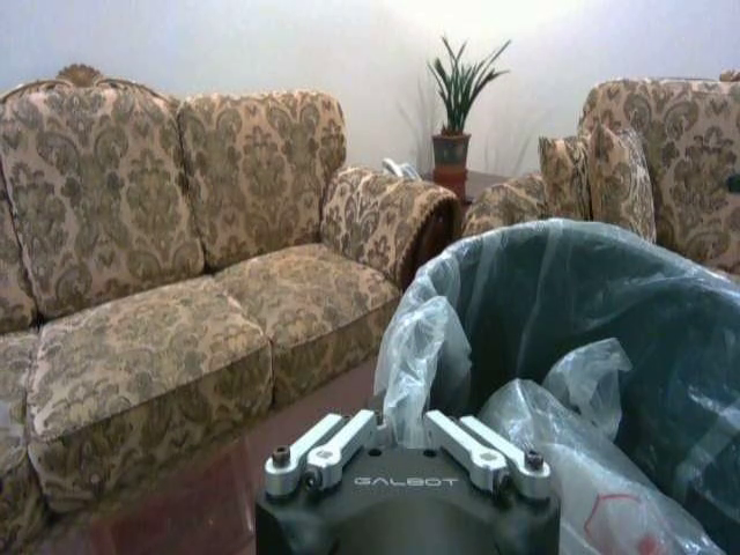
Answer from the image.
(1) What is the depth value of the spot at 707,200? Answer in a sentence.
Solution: It's about 1.43m away.
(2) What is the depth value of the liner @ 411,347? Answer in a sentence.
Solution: It's about 0.21m away.
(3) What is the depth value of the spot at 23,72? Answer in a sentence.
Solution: It's about 1.39m away.
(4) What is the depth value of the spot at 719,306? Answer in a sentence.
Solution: It's about 0.23m away.
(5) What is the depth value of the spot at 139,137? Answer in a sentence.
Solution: It's about 1.40m away.
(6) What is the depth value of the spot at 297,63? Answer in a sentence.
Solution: It's about 2.02m away.
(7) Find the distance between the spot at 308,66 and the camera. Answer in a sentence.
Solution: I'd say 2.06m.
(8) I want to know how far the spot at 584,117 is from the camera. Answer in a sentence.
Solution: I'd say 1.73m.
